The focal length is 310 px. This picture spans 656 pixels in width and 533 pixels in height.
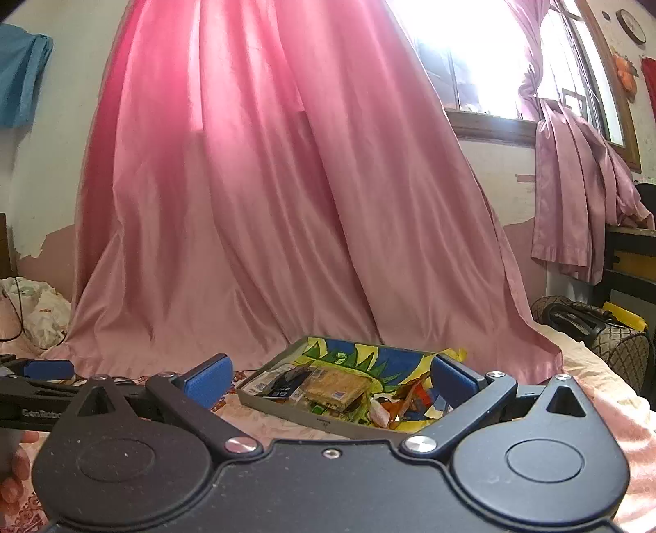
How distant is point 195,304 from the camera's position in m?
0.72

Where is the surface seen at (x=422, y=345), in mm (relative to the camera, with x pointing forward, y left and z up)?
(633, -194, -135)

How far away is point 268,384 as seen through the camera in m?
0.51

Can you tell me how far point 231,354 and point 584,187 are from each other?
100.2 centimetres

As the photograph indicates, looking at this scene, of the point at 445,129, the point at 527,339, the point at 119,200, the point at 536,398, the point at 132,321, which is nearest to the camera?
the point at 536,398

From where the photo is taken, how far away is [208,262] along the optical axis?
739 millimetres

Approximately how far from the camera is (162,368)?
1.943 ft

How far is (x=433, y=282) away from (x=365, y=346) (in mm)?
200

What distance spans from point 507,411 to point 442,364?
4.3 cm

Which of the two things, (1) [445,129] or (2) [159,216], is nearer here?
(1) [445,129]

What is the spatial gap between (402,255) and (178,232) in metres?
0.55

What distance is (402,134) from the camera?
599 mm

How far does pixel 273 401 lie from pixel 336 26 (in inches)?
31.81

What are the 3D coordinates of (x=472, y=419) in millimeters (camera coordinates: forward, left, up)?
(64, -34, -33)

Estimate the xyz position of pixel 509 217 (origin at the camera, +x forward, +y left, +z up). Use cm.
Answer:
(70.8, -47.3, 17.3)

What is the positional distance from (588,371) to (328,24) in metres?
0.88

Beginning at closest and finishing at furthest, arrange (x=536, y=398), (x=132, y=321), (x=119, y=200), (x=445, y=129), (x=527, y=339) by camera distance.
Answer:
(x=536, y=398) < (x=527, y=339) < (x=445, y=129) < (x=119, y=200) < (x=132, y=321)

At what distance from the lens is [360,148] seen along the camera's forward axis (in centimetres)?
58.6

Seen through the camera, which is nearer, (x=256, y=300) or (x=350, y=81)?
(x=350, y=81)

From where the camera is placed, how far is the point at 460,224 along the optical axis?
0.60m

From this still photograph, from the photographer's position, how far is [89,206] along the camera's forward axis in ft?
1.93

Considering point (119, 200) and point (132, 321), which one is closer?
point (119, 200)

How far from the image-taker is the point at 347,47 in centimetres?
55.1
